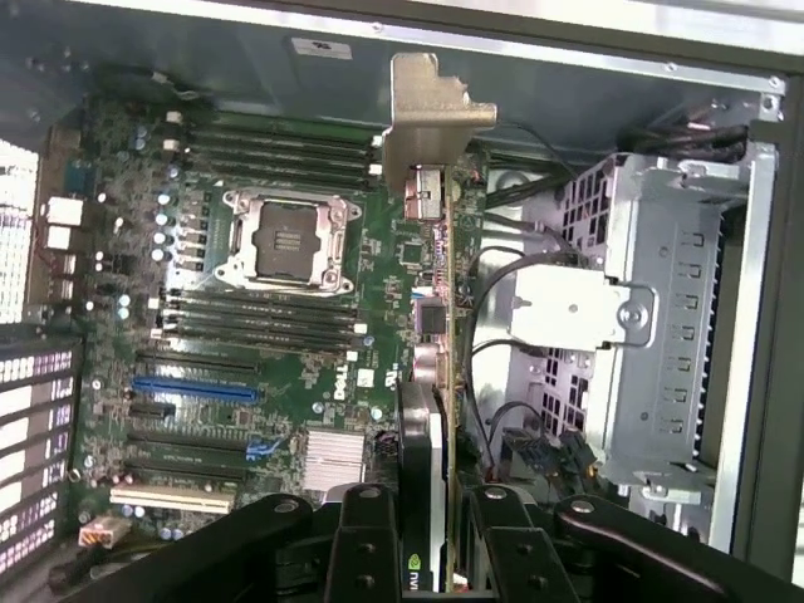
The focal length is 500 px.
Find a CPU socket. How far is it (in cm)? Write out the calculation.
Pixel: (289, 235)
Edges: (230, 235), (343, 247)
Apparent span = √((343 − 230)² + (247 − 235)²) = 114 px
Physical span ≈ 8.4 cm
Distance = focal length × physical span ÷ apparent span = 500 × 8.4 ÷ 114 = 36.8 cm
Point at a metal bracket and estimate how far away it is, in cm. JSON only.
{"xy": [436, 118], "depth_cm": 12.0}
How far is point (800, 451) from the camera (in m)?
0.231
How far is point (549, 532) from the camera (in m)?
0.099
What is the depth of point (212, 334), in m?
0.367
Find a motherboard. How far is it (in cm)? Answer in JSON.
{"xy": [264, 292], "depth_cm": 36.7}
